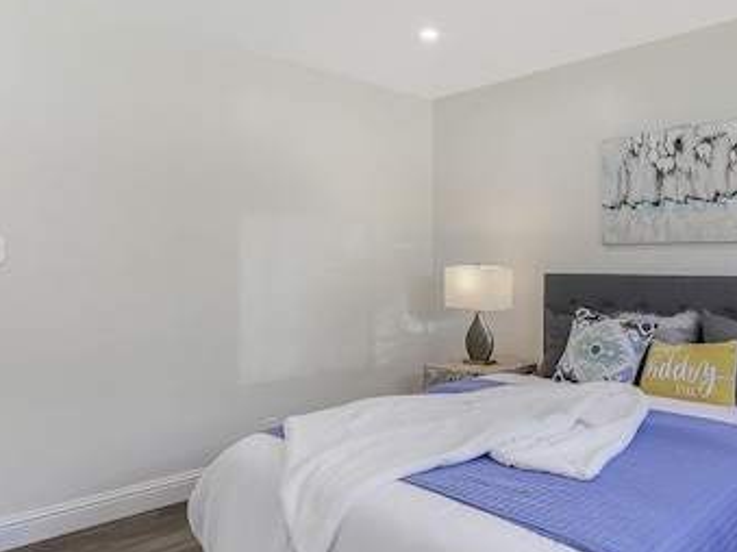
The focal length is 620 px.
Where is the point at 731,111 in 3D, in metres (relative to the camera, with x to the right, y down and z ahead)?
(1.78, -0.81, 2.76)

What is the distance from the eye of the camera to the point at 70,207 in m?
3.14

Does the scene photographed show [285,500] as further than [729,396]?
No

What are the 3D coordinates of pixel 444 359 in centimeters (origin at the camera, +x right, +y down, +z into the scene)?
(56, 59, 435)

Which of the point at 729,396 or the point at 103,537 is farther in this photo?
the point at 103,537

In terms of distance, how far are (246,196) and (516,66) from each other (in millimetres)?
1768

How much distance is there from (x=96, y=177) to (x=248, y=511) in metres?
1.92

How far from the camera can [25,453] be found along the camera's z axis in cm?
306

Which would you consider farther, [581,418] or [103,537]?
[103,537]

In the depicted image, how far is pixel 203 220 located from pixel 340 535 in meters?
2.25

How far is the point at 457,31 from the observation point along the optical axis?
320 cm

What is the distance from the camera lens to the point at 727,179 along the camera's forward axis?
2.77 meters

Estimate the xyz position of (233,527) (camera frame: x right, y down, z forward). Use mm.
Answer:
(-398, 779, 2036)

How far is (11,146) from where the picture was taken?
300cm

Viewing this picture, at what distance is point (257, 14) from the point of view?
10.2 feet

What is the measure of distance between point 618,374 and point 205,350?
7.06 ft

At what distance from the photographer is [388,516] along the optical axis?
1526 mm

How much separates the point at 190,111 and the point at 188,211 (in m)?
0.52

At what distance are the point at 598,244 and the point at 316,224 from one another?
171 cm

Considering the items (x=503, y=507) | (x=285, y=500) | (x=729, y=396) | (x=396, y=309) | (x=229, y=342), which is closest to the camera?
(x=503, y=507)

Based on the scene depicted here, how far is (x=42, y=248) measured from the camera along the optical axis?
10.1 feet

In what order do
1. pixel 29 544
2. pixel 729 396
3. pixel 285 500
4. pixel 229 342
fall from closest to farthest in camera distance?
pixel 285 500
pixel 729 396
pixel 29 544
pixel 229 342

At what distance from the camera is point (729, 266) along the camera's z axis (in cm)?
279
